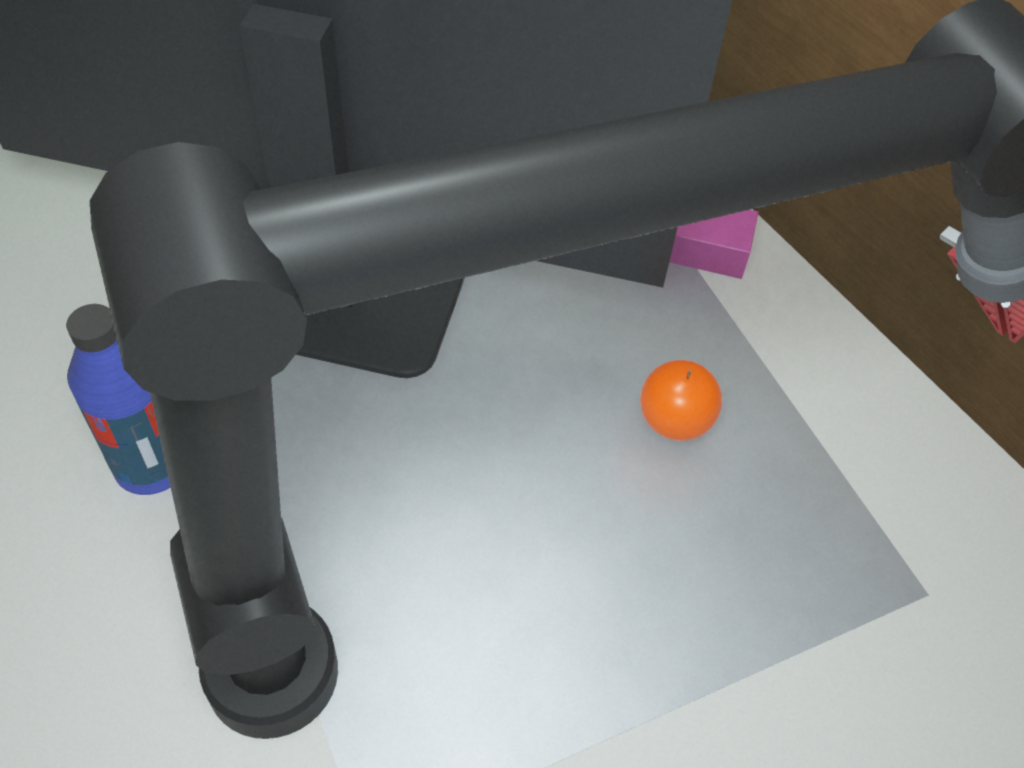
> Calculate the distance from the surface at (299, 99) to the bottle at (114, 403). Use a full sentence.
The real-world distance between the surface at (299, 99) and the bottle at (114, 403) is approximately 24.2 cm.
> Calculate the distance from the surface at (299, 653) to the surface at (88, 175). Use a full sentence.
The real-world distance between the surface at (299, 653) and the surface at (88, 175) is approximately 55.2 cm.
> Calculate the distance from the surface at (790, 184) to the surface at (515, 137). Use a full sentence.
The real-world distance between the surface at (790, 184) and the surface at (515, 137) is approximately 31.2 cm.
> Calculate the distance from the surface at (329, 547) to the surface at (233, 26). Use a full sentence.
The real-world distance between the surface at (329, 547) and the surface at (233, 26) is approximately 37.5 cm.
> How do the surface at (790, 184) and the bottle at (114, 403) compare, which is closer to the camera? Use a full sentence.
Weighing the surface at (790, 184) against the bottle at (114, 403) for camera distance, the nearer is the surface at (790, 184).
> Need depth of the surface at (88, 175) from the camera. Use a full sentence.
The distance between the lens and the surface at (88, 175) is 101.6 cm.
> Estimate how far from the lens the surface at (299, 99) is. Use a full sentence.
The camera sees the surface at (299, 99) at a depth of 74.8 cm.
